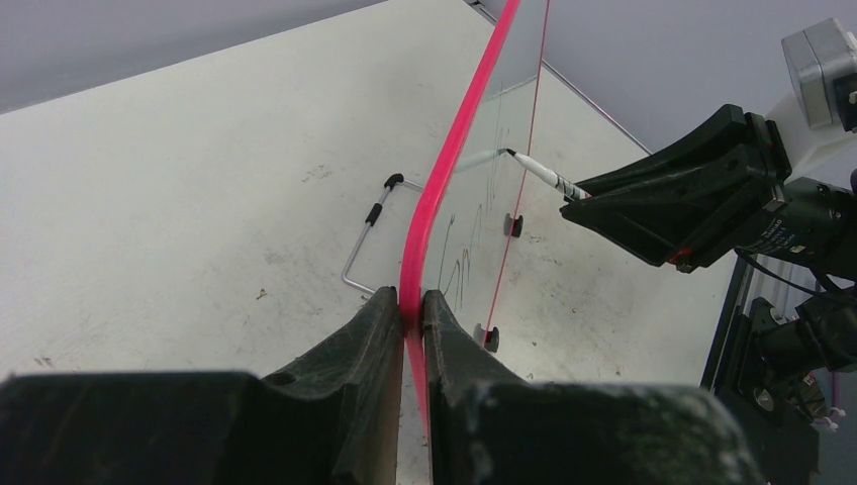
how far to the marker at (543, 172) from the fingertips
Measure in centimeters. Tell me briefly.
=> About 20.4 cm straight-line.
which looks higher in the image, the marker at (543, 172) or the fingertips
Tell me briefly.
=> In the image, the marker at (543, 172) appears higher than the fingertips.
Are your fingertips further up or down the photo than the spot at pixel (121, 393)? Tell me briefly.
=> The fingertips are further up in the photo.
